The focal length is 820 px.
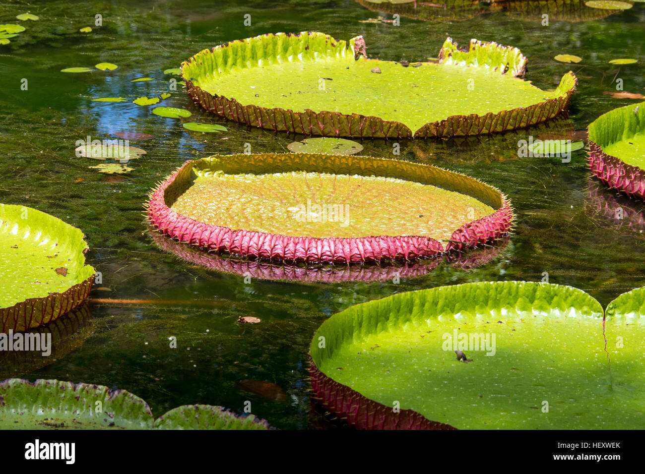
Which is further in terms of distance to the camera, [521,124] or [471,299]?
[521,124]

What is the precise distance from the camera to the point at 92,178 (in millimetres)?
5152

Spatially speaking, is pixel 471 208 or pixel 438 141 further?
pixel 438 141

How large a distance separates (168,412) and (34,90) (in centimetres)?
503

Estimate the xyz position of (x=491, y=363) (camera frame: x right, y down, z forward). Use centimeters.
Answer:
(61, 46, 297)

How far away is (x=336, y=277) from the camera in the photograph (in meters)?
4.00

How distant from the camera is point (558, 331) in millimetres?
3172

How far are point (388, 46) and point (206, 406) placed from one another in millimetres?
6244

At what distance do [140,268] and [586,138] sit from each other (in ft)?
11.7

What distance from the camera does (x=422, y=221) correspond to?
4379mm

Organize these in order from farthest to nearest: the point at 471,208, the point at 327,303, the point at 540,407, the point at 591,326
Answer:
the point at 471,208 → the point at 327,303 → the point at 591,326 → the point at 540,407

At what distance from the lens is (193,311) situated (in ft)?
12.0

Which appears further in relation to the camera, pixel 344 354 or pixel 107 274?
pixel 107 274

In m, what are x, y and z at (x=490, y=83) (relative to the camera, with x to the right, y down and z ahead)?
(1.37, -1.26, 6.70)

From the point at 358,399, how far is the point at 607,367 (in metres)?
0.95

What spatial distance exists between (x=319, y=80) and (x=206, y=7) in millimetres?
3641

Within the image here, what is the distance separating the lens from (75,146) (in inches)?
224

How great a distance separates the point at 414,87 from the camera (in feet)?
21.5

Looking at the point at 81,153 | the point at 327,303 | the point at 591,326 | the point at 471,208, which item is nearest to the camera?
the point at 591,326

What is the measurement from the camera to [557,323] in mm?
3229

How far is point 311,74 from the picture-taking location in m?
6.93

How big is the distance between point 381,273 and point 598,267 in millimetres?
1113

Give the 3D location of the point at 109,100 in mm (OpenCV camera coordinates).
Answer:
(-1722, -1103, 6633)
